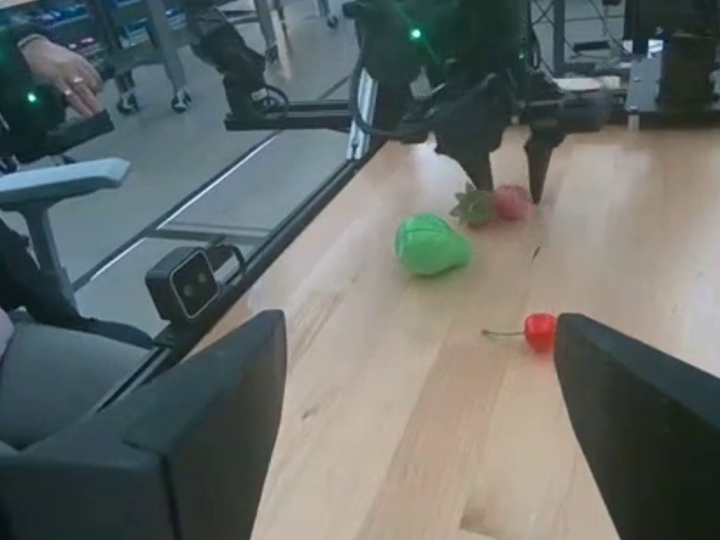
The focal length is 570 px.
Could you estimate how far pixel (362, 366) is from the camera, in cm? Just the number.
39.1
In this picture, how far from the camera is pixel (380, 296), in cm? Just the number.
45.7
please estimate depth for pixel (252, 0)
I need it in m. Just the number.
4.789
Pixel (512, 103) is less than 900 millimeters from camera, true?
Yes
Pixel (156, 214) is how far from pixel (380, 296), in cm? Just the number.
260.6
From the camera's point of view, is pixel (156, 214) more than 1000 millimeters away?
Yes
